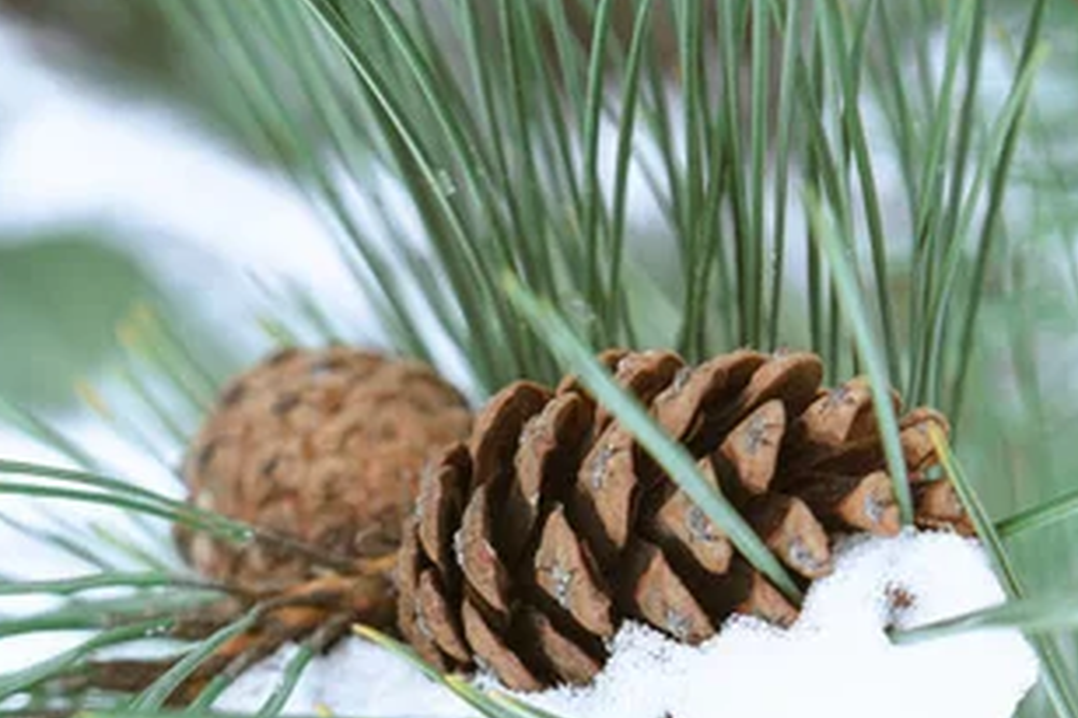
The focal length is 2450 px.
The distance between the camera and the point at <372, 394> comes out to 12.7 inches.
The image puts the small pine cone at <628, 527> at a depth of 10.5 inches.
Looking through the camera, the point at <855, 618> is about 10.0 inches away.
As the crow flies, the point at <372, 394> to the small pine cone at <628, 527> is 2.7 inches.
From the lens, the point at <722, 408> is about 10.4 inches away.
